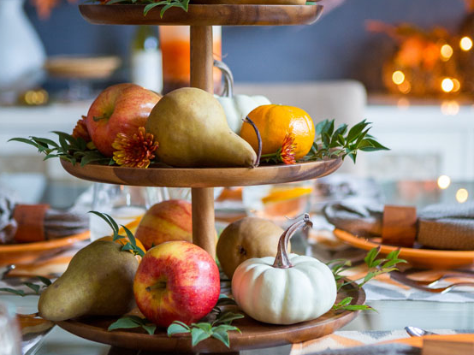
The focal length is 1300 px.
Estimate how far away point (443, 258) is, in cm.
159.7
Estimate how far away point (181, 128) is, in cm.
129.5
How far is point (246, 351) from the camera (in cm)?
128.3
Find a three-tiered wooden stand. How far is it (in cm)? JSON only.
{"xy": [207, 174], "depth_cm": 127.9}
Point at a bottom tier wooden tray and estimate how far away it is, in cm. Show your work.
Position in the image: (238, 341)
Endpoints: (63, 328), (356, 313)
Apparent span = √((356 − 63)² + (328 − 313)²) = 293 px
Physical span ≈ 28.8 cm
Distance = focal length × physical span / apparent span = 1300 × 28.8 / 293 = 127.8 cm
